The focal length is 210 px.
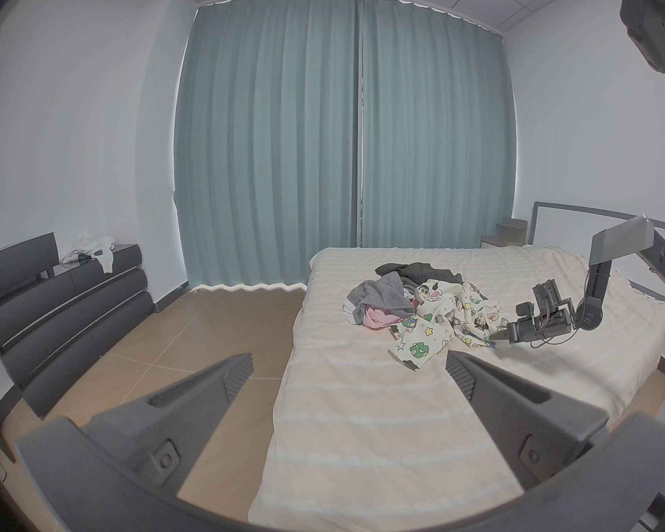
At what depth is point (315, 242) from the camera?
1751mm

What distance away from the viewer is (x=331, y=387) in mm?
391

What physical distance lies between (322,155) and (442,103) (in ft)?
3.947

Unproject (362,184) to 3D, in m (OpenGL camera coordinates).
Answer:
(0.234, 0.656, -1.572)

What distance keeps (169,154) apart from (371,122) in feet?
5.688

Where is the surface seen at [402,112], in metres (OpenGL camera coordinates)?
(0.562, 1.272, -1.397)

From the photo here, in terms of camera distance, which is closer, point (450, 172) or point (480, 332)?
point (480, 332)

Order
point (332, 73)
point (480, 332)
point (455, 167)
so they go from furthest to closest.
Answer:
point (455, 167), point (332, 73), point (480, 332)

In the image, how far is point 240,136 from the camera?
1.430 meters

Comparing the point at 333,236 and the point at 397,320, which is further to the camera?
the point at 333,236

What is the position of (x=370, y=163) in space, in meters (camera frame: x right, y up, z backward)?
(0.301, 0.828, -1.534)

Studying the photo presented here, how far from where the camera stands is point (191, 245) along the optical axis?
5.536 feet

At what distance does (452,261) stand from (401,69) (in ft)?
5.478

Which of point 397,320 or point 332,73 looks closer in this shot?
point 397,320

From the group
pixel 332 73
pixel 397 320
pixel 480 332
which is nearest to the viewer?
pixel 480 332

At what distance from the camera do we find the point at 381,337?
1.764 feet

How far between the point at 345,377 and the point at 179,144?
2.107 m

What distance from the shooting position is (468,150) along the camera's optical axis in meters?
1.499

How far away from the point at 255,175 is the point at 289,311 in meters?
1.105

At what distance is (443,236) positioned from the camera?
1.765 m

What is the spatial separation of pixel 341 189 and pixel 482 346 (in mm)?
1458

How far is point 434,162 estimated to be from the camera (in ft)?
5.048

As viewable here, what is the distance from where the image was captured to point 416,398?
0.342 metres
